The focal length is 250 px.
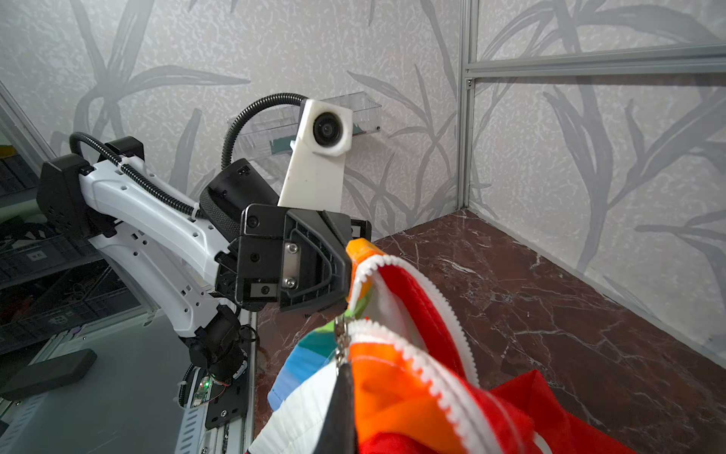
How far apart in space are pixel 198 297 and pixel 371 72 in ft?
2.040

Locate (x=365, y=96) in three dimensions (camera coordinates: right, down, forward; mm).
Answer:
(30, -327, 673)

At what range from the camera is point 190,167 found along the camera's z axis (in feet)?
2.088

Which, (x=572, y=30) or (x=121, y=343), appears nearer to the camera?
(x=572, y=30)

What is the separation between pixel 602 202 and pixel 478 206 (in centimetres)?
36.2

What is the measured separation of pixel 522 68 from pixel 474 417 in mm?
691

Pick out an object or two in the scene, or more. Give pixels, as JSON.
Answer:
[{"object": "jacket", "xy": [531, 396]}]

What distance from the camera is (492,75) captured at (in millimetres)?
623

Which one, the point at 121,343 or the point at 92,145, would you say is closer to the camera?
the point at 92,145

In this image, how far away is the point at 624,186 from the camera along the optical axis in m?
0.465

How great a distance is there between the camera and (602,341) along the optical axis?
0.441m

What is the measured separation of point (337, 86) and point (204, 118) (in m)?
0.329

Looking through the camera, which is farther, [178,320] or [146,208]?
[178,320]

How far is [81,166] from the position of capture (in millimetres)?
284

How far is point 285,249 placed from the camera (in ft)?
0.561

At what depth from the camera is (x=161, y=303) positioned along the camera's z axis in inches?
15.84

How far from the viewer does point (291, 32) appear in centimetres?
57.9

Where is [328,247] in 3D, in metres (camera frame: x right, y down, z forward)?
(-0.013, 0.009, 0.132)
